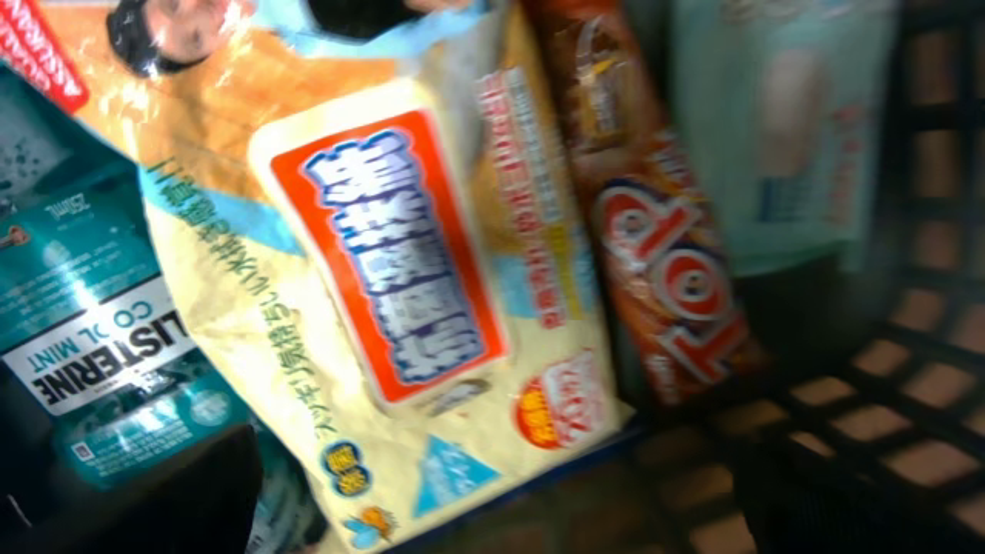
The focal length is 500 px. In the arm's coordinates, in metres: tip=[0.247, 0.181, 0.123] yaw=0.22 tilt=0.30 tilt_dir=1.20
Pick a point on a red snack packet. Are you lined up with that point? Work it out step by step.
Red snack packet: at (644, 202)
Going straight down, the gripper lands at: (456, 340)
Gap right in the image: about 0.069 m
Gap up in the image: about 0.044 m
Image right, in the arm's axes = (cos(yaw), sin(yaw)) = (cos(0.22), sin(0.22)) = (0.976, 0.218)
Image up, in the arm's axes = (-sin(yaw), cos(yaw)) = (-0.218, 0.976)
Move = gap right * image right + gap up * image up = 0.069 * (0.976, 0.218) + 0.044 * (-0.218, 0.976) = (0.058, 0.058) m
New position = tip + move = (0.247, 0.181) + (0.058, 0.058) = (0.305, 0.239) m
Distance to move = sqrt(0.058^2 + 0.058^2) = 0.082 m
Lined up (within 0.02 m)? 0.082 >= 0.02, so no
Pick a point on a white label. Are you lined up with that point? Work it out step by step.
White label: at (94, 356)
Going straight down, the gripper lands at: (456, 340)
Gap right in the image: about -0.111 m
Gap up in the image: about -0.003 m
Image right, in the arm's axes = (cos(yaw), sin(yaw)) = (cos(0.22), sin(0.22)) = (0.976, 0.218)
Image up, in the arm's axes = (-sin(yaw), cos(yaw)) = (-0.218, 0.976)
Move = gap right * image right + gap up * image up = -0.111 * (0.976, 0.218) + (-0.003) * (-0.218, 0.976) = (-0.108, -0.027) m
New position = tip + move = (0.247, 0.181) + (-0.108, -0.027) = (0.139, 0.154) m
Distance to move = sqrt((-0.108)^2 + (-0.027)^2) = 0.111 m
Lined up (within 0.02 m)? 0.111 >= 0.02, so no
